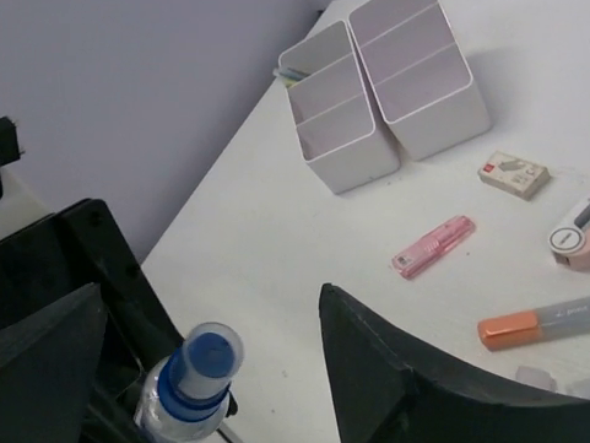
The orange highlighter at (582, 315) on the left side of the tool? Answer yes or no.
No.
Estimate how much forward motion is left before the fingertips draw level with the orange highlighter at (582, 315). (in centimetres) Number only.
10.6
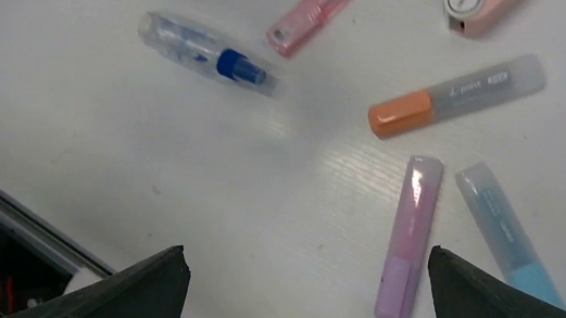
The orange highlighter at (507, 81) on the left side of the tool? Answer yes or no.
No.
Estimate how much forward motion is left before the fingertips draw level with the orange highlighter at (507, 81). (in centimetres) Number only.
16.3
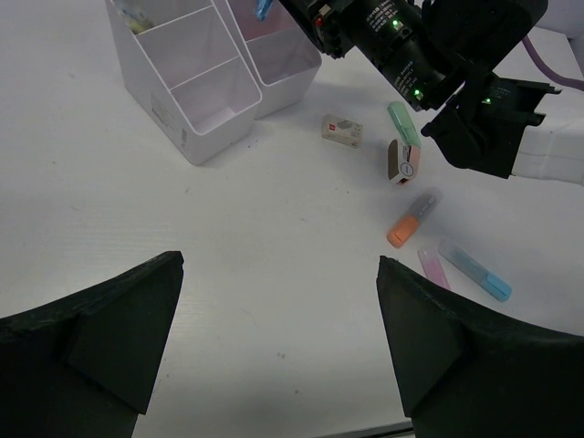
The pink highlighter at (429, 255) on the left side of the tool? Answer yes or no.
No.
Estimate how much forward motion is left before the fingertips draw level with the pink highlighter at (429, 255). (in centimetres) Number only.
18.8
